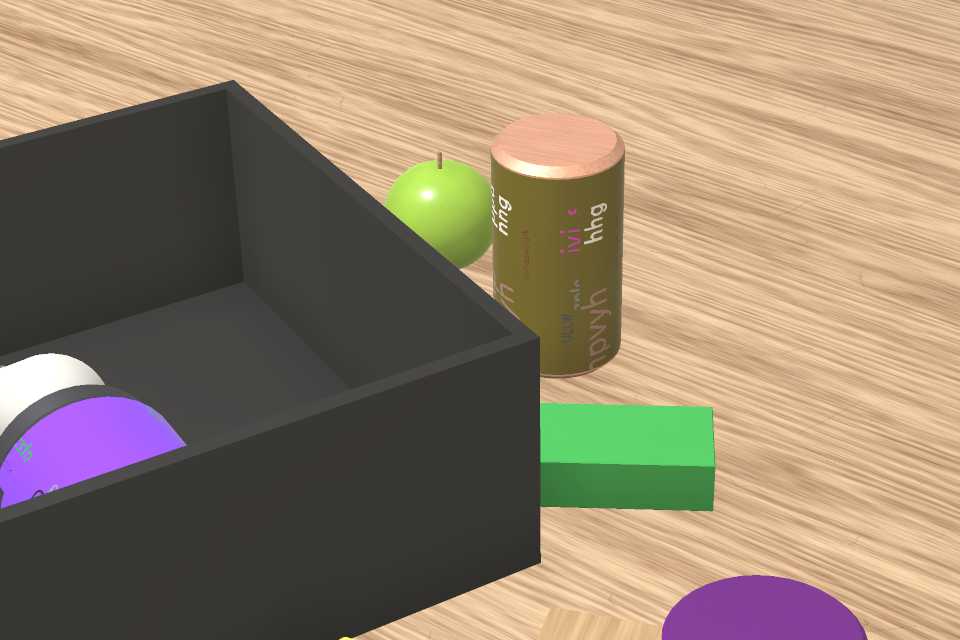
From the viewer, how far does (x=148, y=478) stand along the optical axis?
30.61 inches

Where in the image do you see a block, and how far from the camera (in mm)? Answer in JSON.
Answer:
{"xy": [627, 456], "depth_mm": 938}

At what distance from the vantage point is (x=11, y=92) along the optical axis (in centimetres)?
134.2

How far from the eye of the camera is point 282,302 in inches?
42.57

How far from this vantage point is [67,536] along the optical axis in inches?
30.31

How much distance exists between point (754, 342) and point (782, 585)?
35.2 cm

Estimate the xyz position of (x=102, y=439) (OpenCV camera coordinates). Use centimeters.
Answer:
(-15.7, 5.0, 84.6)

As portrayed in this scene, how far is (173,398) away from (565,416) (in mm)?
204

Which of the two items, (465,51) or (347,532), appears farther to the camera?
(465,51)

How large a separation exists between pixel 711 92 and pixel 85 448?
0.607m

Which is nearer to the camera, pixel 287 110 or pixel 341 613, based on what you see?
pixel 341 613

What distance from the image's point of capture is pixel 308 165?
3.264ft

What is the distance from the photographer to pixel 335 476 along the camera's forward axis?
2.714ft

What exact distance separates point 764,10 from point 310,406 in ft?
2.368

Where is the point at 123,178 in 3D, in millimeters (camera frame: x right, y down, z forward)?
(-184, -73, 1054)

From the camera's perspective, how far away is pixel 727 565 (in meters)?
0.911

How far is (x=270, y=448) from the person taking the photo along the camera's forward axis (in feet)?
2.633

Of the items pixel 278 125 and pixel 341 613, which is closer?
pixel 341 613
